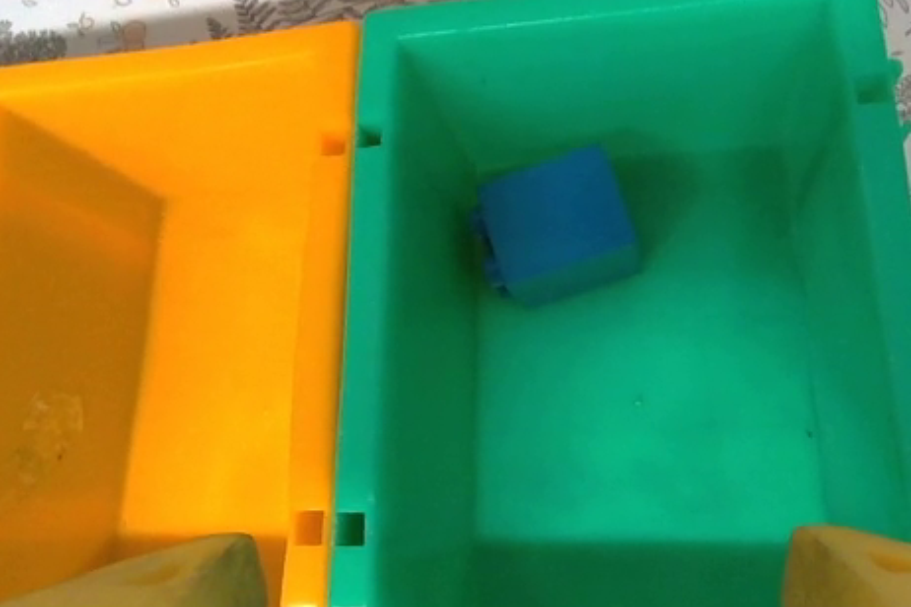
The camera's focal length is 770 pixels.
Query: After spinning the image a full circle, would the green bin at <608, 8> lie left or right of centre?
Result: Right.
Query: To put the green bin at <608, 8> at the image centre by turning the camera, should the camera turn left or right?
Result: Right.
